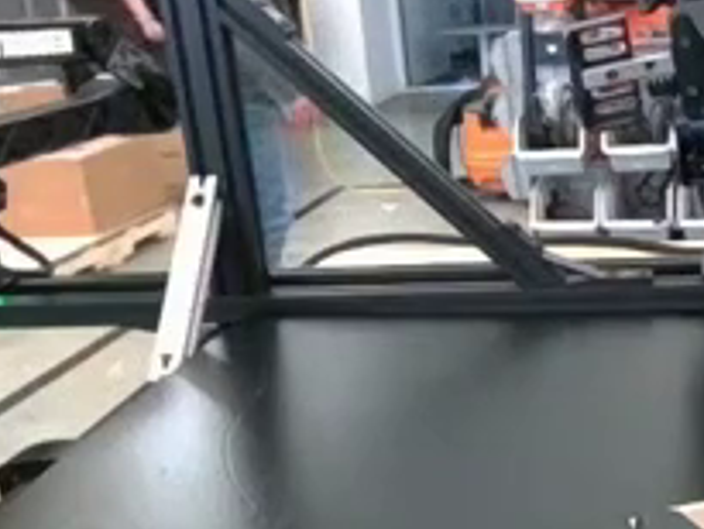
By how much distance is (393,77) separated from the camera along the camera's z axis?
493.5 centimetres

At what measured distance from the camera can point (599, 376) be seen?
2.040ft

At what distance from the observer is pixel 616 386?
1.975 ft

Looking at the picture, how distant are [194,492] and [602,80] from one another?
29.7 cm

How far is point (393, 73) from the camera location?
4.93 meters

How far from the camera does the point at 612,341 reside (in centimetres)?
67.5

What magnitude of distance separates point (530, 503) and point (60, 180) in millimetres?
3495

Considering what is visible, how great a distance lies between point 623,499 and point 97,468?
0.27 metres

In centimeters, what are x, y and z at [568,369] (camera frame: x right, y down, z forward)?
(12.7, 6.1, 64.0)

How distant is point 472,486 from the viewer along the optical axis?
51.1cm

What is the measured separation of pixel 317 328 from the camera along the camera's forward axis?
76.9cm

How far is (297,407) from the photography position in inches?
24.98

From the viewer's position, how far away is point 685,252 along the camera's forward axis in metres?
0.76

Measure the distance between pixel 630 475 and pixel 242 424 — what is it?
0.735 ft

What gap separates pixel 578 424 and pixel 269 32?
1.148 feet

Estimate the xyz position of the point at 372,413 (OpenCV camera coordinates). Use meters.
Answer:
(0.013, 0.082, 0.609)

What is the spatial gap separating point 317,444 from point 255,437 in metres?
0.04

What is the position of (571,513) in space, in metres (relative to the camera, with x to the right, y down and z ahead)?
(0.096, 0.109, 0.472)
